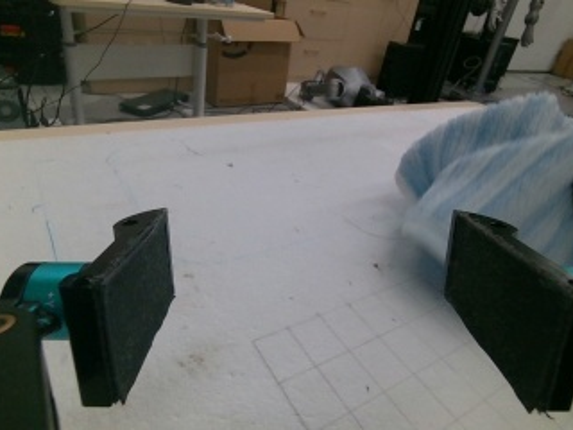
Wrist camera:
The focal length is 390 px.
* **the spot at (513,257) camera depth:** 3.0 in
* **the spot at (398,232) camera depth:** 11.1 in
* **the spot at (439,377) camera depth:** 7.1 in
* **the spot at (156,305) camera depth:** 3.6 in
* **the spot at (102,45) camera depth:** 64.3 in
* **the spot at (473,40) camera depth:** 130.8 in
